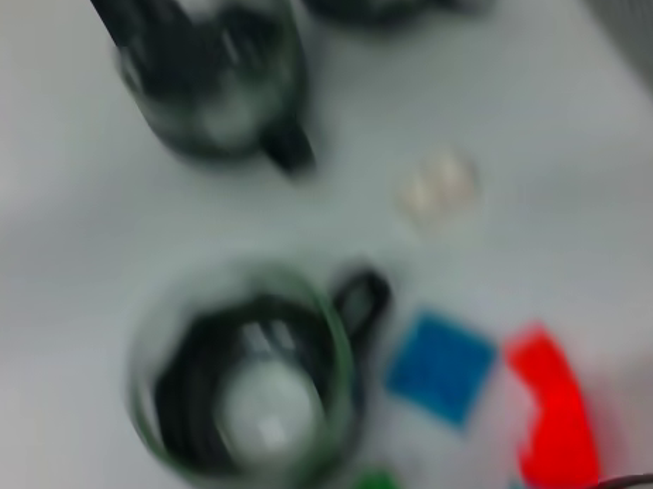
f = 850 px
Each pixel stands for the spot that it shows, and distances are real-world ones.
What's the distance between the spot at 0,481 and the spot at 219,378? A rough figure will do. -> 92 mm
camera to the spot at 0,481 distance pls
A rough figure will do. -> 321 mm
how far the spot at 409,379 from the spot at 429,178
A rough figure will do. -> 85 mm
